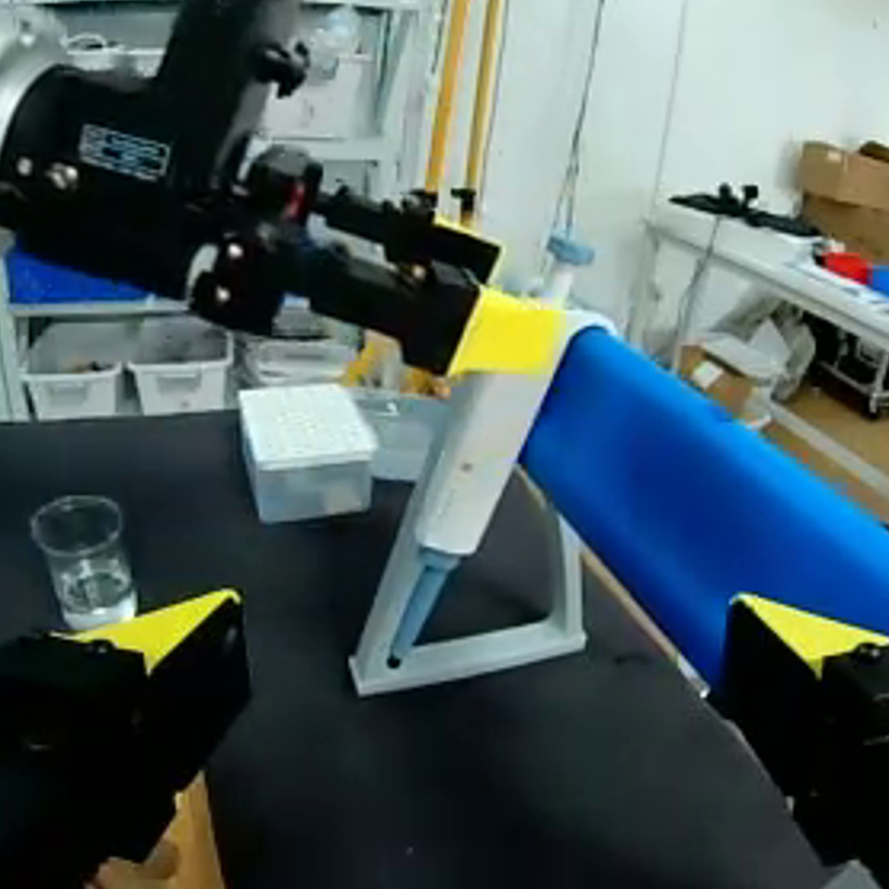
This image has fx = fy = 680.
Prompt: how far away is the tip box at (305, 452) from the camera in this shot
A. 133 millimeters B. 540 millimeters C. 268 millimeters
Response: B

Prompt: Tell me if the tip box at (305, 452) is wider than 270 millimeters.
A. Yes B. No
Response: B

